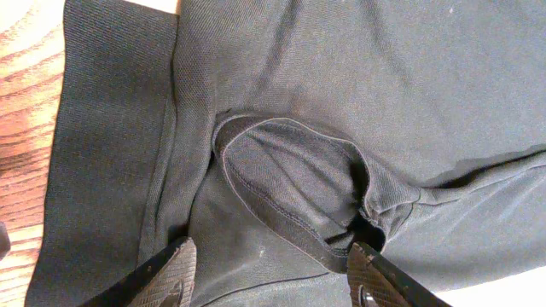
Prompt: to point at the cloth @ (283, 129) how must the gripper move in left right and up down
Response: Right by 0.7 cm / up by 0.9 cm

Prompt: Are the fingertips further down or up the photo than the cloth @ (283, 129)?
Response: Down

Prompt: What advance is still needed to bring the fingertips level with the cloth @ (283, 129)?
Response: Roughly 9.5 cm

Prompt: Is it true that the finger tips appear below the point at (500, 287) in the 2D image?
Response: No

